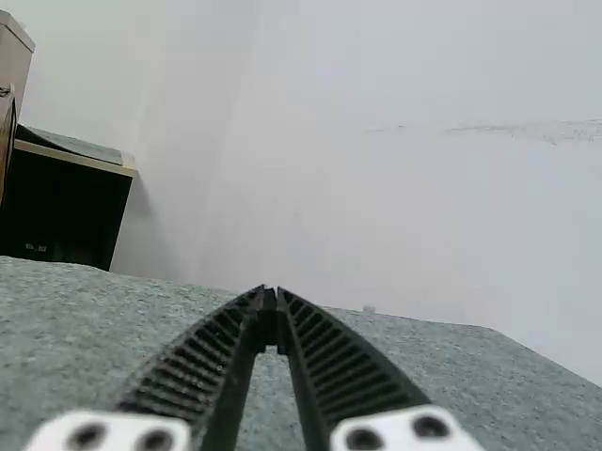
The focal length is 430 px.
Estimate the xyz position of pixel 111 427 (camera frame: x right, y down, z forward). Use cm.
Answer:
(-3.1, 3.4, 7.1)

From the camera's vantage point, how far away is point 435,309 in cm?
59.0

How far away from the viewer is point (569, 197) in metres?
0.483

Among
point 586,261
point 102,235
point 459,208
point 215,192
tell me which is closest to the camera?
point 586,261

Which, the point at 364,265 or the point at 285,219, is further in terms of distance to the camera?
the point at 285,219

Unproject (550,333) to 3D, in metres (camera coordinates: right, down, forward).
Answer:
(0.280, 0.125, 0.472)

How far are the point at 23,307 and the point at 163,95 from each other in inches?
49.78

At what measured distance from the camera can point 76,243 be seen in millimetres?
1310

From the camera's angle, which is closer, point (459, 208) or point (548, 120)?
point (548, 120)

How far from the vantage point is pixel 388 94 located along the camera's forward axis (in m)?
0.739

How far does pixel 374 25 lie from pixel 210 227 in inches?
26.17

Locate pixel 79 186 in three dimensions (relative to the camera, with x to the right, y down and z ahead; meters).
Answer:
(-0.636, -0.097, 1.262)

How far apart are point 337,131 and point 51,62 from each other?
1002mm

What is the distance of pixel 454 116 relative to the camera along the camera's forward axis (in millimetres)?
625

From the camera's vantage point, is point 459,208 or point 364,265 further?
point 364,265

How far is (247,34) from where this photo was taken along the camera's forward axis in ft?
3.791

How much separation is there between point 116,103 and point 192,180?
0.420m

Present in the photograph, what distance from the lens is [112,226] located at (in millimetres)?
1369

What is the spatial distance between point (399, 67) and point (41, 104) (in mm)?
1137

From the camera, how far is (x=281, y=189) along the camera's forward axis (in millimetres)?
941

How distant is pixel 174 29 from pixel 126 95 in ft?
0.881

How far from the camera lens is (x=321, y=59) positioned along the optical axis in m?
0.906

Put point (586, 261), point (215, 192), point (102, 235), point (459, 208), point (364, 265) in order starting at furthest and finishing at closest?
point (102, 235)
point (215, 192)
point (364, 265)
point (459, 208)
point (586, 261)
